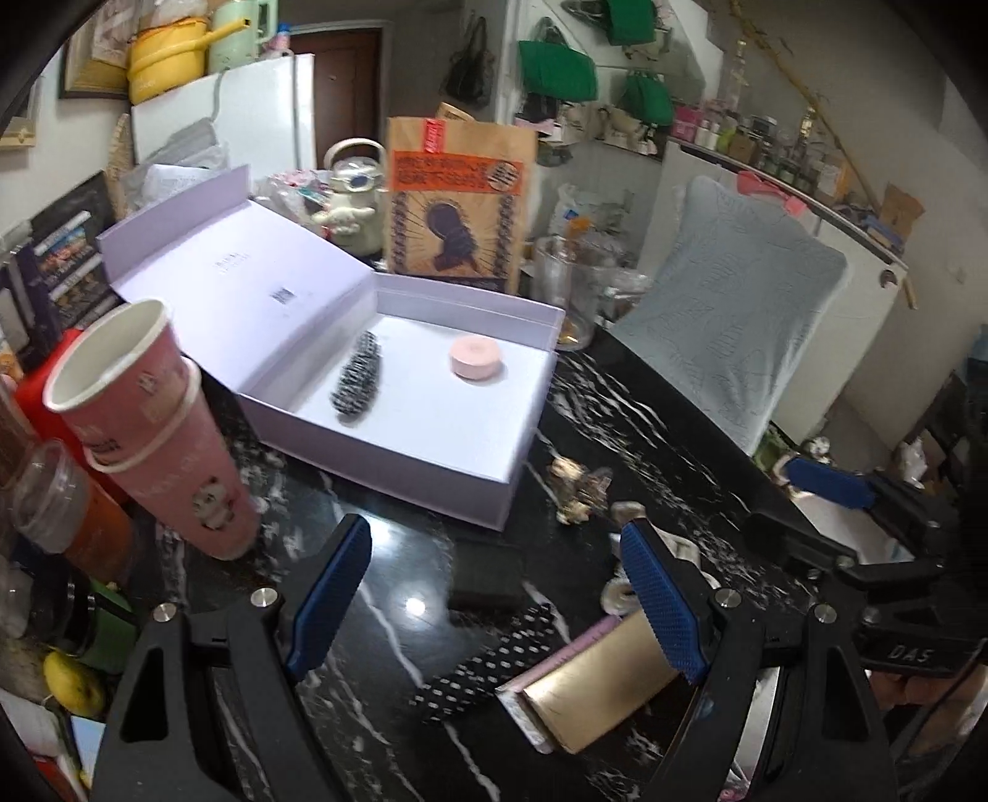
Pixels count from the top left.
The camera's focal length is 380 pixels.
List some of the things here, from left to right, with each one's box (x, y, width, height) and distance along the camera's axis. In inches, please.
pink paper cup: [86, 359, 173, 201], 6.0 in
lavender gift box: [99, 168, 464, 361], 11.9 in
white kettle: [312, 138, 73, 119], 18.6 in
black white hair clip: [331, 331, 49, 87], 12.0 in
brown paper bag: [385, 118, 152, 176], 13.4 in
black polka dot fabric: [410, 605, 146, 117], 7.6 in
black small box: [448, 537, 79, 73], 8.0 in
pink round container: [450, 335, 51, 46], 13.9 in
gold box: [523, 611, 155, 143], 5.5 in
clear glass cup: [533, 236, 83, 115], 13.3 in
gray cloth chair: [612, 176, 237, 279], 27.4 in

